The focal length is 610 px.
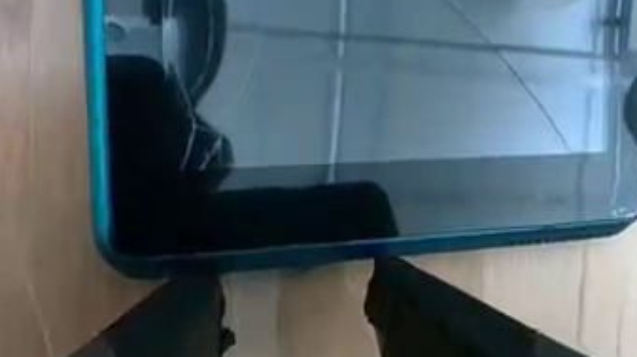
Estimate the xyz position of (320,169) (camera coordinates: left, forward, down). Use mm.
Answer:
(0, 108, -2)

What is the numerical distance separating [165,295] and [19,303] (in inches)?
1.04

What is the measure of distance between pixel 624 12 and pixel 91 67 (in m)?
0.104

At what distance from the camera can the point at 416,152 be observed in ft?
0.375

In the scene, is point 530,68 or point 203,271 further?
point 530,68

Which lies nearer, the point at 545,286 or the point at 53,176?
the point at 53,176

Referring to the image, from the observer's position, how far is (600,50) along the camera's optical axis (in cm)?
12.8

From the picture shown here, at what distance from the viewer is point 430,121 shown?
115 millimetres

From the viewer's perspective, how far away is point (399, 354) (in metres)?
0.092

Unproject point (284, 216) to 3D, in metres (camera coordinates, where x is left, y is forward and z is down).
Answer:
(0.006, 0.105, 0.006)

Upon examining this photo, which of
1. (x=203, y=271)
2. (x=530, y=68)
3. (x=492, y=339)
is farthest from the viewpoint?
(x=530, y=68)

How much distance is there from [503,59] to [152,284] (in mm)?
77

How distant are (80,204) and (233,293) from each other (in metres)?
0.030

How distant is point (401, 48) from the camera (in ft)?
0.371

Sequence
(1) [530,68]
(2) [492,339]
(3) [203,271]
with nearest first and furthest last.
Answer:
(2) [492,339] < (3) [203,271] < (1) [530,68]

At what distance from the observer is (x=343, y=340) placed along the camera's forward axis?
11.2cm

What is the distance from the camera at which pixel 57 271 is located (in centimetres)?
9.2

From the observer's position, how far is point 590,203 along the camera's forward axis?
0.126 meters

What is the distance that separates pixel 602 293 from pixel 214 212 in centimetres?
8.2

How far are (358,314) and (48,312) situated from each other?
0.054m

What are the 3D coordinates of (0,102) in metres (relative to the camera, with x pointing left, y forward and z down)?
(0.048, 0.088, -0.011)

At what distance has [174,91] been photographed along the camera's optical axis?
9.7 centimetres
